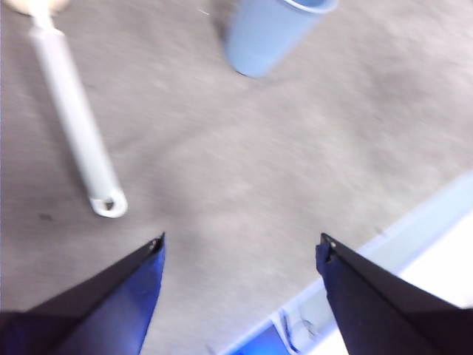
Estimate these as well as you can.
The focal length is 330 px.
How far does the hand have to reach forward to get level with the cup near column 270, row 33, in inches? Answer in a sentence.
The approach depth from the fingertips to the cup near column 270, row 33 is about 9.2 inches.
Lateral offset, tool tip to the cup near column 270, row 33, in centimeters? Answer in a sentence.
I need to move sideways to line up with the cup near column 270, row 33, and the move is 2.7 centimeters to the right.
